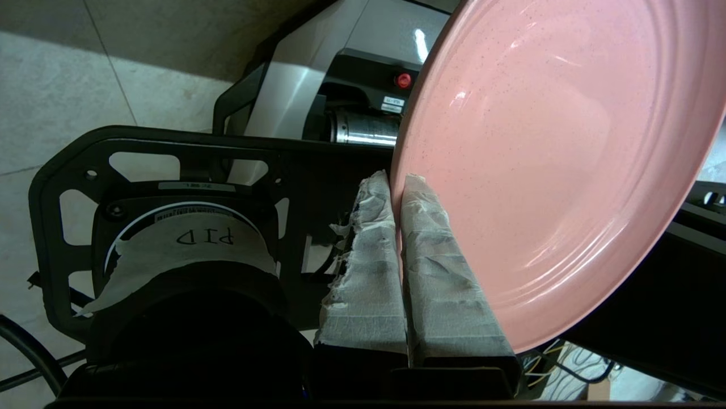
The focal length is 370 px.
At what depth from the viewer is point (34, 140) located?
682 mm

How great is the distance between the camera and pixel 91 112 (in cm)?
70.0

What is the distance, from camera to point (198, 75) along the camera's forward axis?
2.470 feet

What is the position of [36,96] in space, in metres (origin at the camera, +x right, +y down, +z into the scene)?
(-0.583, -0.205, 0.655)

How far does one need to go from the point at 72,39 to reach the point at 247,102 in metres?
0.350

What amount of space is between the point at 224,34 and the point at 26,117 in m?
0.389

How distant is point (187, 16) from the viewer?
707 millimetres

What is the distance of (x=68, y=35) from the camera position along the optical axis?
25.04 inches

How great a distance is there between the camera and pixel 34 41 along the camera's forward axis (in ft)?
2.035

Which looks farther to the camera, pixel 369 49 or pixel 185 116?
pixel 185 116

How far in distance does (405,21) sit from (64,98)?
2.071 ft

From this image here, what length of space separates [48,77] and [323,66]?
1.646ft

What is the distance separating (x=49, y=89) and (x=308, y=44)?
0.492m

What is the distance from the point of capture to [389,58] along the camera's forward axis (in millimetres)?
619

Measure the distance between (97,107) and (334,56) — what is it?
48.2 cm

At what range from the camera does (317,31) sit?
0.559 metres

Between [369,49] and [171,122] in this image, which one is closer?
[369,49]

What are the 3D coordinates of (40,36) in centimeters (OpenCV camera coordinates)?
(-54.6, -29.7, 62.1)

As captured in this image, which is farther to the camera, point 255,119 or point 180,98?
point 180,98

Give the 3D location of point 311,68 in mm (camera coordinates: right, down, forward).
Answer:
(-79, -222, 572)

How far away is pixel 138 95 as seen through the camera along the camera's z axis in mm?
721
